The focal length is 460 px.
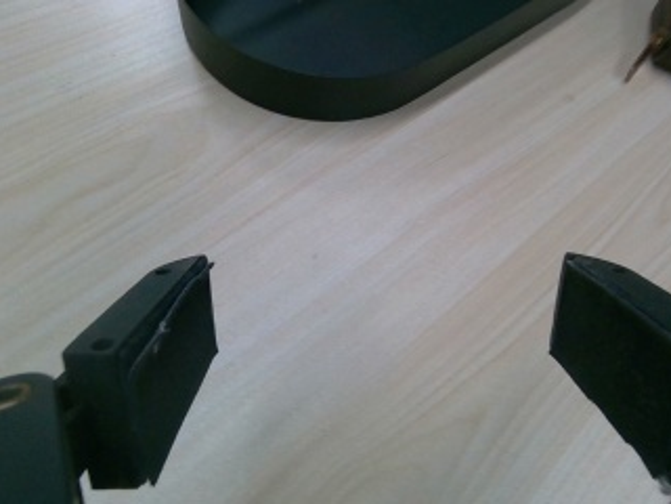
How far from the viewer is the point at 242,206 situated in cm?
19.9

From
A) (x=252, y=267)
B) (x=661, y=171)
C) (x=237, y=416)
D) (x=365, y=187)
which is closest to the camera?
(x=237, y=416)

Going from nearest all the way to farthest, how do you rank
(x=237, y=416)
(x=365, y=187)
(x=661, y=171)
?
1. (x=237, y=416)
2. (x=365, y=187)
3. (x=661, y=171)

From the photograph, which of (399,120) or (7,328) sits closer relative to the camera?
(7,328)

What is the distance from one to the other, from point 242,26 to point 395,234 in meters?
0.142

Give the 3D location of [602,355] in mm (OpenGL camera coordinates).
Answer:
(48, -19, -81)

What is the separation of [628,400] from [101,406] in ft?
0.273

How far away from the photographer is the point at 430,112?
0.769 ft

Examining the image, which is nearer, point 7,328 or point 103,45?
point 7,328

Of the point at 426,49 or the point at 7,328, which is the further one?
the point at 426,49

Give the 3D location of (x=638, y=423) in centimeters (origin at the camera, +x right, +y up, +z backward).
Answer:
(4.9, -2.8, -7.3)

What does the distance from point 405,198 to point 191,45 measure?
0.431 ft

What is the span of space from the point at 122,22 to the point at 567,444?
28.6 cm

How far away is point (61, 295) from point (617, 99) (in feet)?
0.974

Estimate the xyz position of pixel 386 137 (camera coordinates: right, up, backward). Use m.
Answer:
(0.025, 0.057, -0.224)

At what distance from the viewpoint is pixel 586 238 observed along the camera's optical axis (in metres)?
0.214

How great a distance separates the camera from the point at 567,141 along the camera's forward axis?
237mm

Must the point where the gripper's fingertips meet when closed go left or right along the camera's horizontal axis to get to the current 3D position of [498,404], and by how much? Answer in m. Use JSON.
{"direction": "right", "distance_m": 0.052}

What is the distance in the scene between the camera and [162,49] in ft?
0.758

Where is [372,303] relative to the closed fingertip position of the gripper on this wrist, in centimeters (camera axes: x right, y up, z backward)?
(0.4, -1.5, -7.6)

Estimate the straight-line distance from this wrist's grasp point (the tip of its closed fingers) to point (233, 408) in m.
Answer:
0.088

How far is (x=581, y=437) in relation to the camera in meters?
0.175

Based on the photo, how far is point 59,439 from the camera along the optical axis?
0.054 meters

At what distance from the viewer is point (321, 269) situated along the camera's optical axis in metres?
0.192

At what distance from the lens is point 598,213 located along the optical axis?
22.1cm

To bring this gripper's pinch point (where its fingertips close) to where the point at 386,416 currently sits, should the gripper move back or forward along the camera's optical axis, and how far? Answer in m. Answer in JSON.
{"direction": "forward", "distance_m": 0.058}

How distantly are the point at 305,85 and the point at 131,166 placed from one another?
85mm
